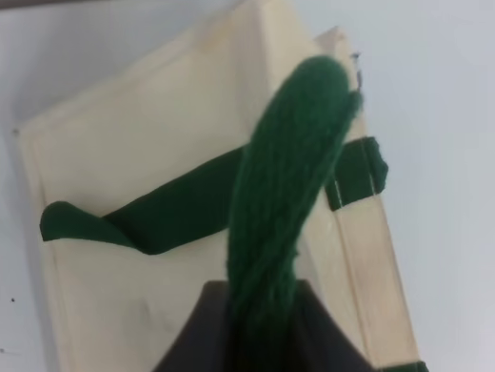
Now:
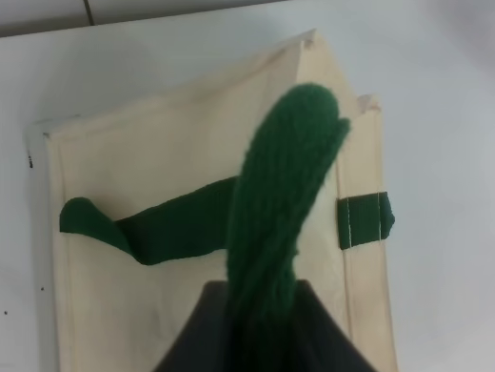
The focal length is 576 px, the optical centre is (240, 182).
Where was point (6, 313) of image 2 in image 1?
[13, 300]
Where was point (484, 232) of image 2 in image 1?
out of view
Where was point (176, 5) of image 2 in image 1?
out of view
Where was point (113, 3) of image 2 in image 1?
out of view
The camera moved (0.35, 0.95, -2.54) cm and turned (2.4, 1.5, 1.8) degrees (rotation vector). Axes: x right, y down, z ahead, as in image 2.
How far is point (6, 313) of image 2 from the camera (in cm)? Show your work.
Match in image 1: (13, 300)
Lens distortion: small
With the camera's turn undone = (13, 300) rotated by (-2.4, -1.5, -1.8) degrees = (-3, 334)
Disparity in y = 334 - 313 = 21 px
Pixels from centre = 334 - 182 = 152 px
Depth = (focal length * move down - pixels from centre * move ahead) / disparity = (576 * 0.95 - 152 * (-2.54)) / 21 = (547.2 - (-386.08)) / 21 = 933.28 / 21 = 44.4 cm
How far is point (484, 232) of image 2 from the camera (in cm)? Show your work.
Match in image 1: out of view, so can't triangulate
Estimated depth ~ 50.2 cm
